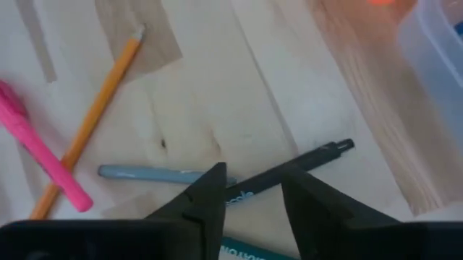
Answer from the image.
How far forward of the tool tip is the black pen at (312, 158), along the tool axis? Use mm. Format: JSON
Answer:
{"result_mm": 26}
